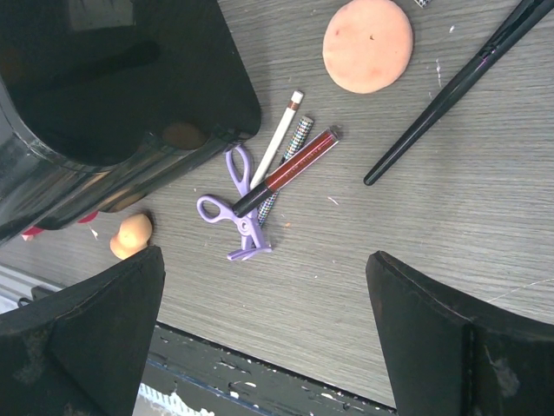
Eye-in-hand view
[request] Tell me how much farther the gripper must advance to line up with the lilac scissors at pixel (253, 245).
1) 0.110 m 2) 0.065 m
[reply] 1
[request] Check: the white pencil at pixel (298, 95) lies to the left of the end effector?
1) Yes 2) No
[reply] 2
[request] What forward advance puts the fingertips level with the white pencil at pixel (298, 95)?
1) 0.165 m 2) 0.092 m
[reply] 1
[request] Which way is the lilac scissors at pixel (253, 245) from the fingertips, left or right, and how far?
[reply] left 0.012 m
